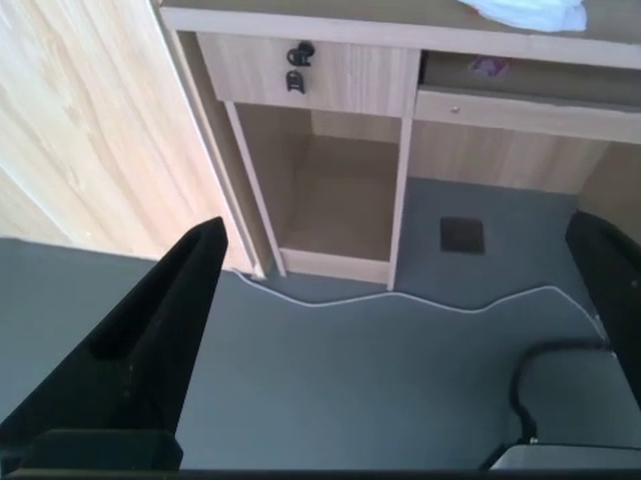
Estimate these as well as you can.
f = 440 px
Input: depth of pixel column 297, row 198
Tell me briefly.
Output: The depth is 1.175 meters.
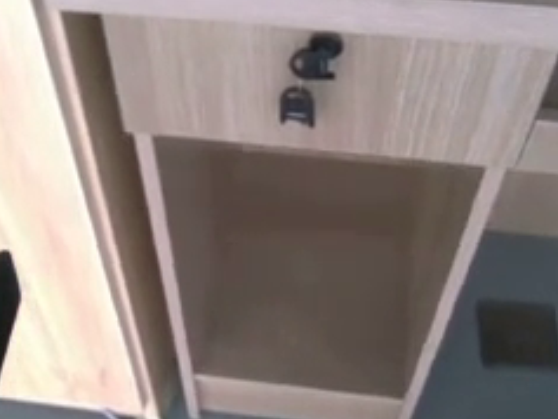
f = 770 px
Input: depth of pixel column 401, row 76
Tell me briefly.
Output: The depth is 0.552 meters.
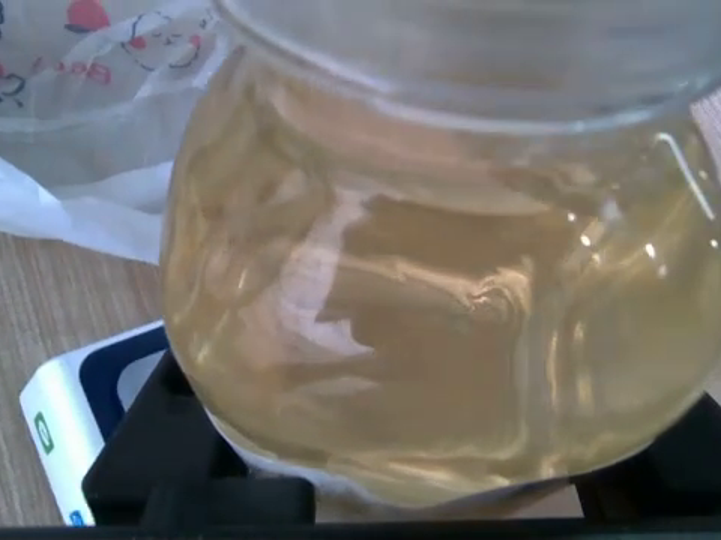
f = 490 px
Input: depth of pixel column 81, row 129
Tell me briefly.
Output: The depth is 0.313 meters.
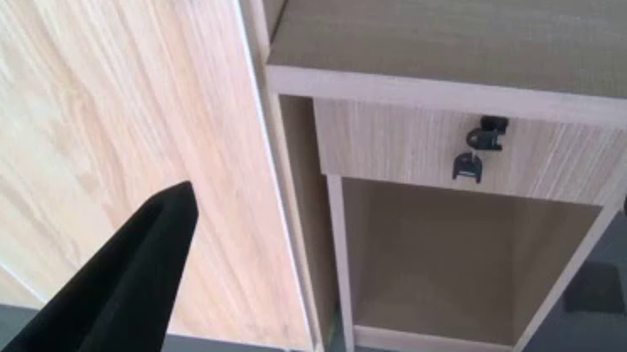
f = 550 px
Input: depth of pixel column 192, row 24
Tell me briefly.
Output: The depth is 0.426 meters.
